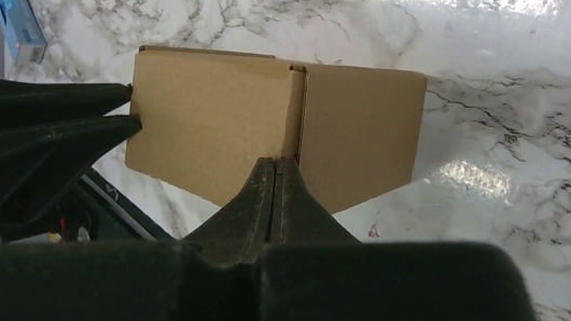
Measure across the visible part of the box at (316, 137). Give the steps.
Physical size ~ 13.9 cm
Endpoints: (141, 121), (415, 147)
Apparent size = sqrt((415 - 141)**2 + (147 - 121)**2) = 275 px
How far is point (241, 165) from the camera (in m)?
0.161
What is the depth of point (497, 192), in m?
0.202
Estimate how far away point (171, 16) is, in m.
0.365
